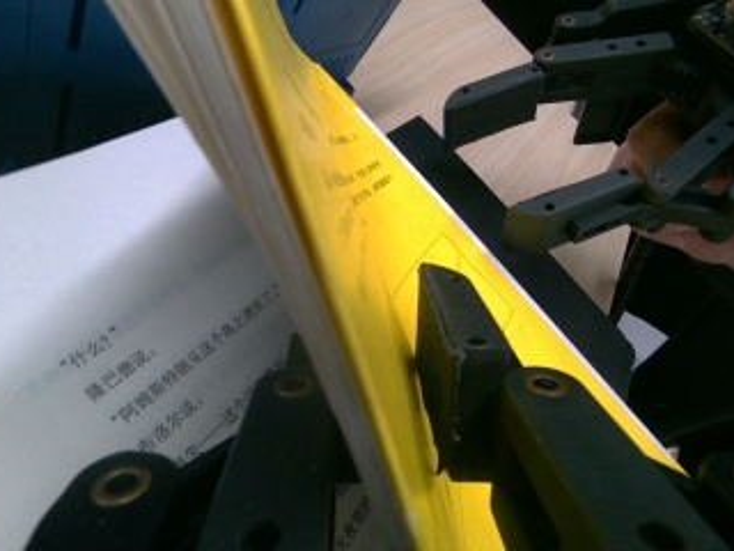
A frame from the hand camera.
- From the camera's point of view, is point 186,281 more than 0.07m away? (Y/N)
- Y
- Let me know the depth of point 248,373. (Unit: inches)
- About 4.3in from the camera.
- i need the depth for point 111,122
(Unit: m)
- About 0.142m.
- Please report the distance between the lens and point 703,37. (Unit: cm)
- 18.5cm, roughly.
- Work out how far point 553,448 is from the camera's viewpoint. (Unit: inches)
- Its depth is about 2.3in.
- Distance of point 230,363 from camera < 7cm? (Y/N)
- N
